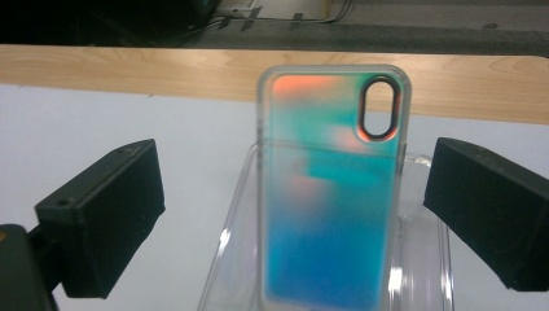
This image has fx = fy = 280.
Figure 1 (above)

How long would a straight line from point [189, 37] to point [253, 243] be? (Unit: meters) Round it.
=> ~1.6 metres
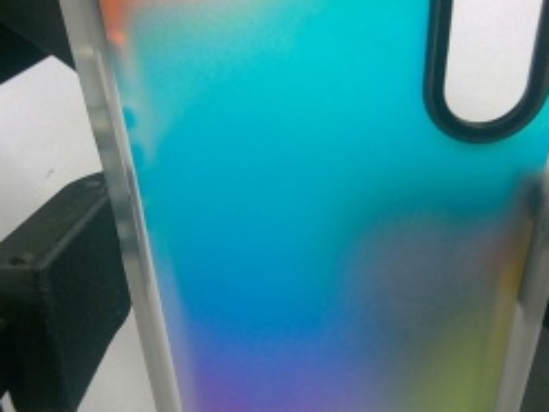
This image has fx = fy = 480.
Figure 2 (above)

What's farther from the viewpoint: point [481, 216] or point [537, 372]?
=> Point [537, 372]
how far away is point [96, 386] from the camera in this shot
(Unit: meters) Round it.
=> ~0.2 metres
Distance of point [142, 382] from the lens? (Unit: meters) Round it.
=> ~0.2 metres
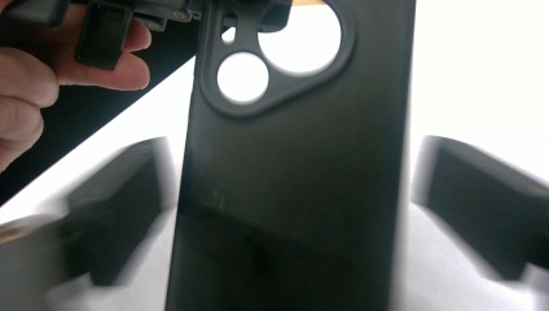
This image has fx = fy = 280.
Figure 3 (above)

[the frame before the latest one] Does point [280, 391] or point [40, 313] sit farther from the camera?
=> Point [280, 391]
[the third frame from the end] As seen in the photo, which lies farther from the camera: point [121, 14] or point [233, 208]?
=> Point [121, 14]
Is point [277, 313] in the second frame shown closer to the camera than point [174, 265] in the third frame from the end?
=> Yes
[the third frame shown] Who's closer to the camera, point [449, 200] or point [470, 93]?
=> Point [449, 200]
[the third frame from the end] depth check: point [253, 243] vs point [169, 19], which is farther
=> Point [169, 19]
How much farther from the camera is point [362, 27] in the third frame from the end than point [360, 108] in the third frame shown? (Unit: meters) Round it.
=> 1.3 metres
